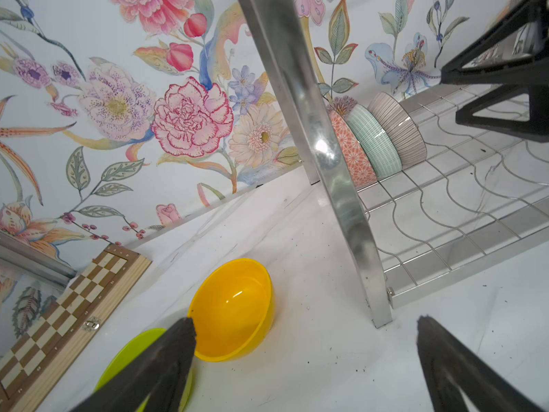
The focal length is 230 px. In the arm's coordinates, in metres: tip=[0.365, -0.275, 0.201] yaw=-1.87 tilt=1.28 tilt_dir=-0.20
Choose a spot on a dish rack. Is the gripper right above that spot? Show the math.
Dish rack: pixel (322, 149)
Going straight down, the gripper lands at: (367, 403)
Offset right in the picture ≈ 0.017 m (as if seen from straight overhead; perspective puts the point's pixel left of the landing spot)
Offset up in the picture ≈ 0.100 m
Picture right, in the arm's axes = (cos(yaw), sin(yaw)) = (cos(-1.87), sin(-1.87)) = (-0.295, -0.956)
Picture up, in the arm's axes = (-sin(yaw), cos(yaw)) = (0.956, -0.295)
Move = offset right × picture right + offset up × picture up = 0.017 × (-0.295, -0.956) + 0.100 × (0.956, -0.295) = (0.091, -0.046) m
Goal = tip + move = (0.365, -0.275) + (0.091, -0.046) = (0.456, -0.321) m
Length of the move = √(0.091² + (-0.046)²) = 0.102 m
Lined up (within 0.02 m)? 0.102 ≥ 0.02, so no
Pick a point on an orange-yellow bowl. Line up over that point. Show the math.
Orange-yellow bowl: pixel (233, 310)
Going straight down, the gripper lands at: (367, 403)
Offset right in the picture ≈ -0.160 m
Offset up in the picture ≈ 0.097 m
Picture right, in the arm's axes = (cos(yaw), sin(yaw)) = (cos(-1.87), sin(-1.87)) = (-0.295, -0.956)
Picture up, in the arm's axes = (-sin(yaw), cos(yaw)) = (0.956, -0.295)
Move = offset right × picture right + offset up × picture up = -0.160 × (-0.295, -0.956) + 0.097 × (0.956, -0.295) = (0.140, 0.124) m
Goal = tip + move = (0.365, -0.275) + (0.140, 0.124) = (0.505, -0.151) m
Length of the move = √(0.140² + 0.124²) = 0.187 m
Lined up before the move (within 0.02 m)? 0.187 ≥ 0.02, so no
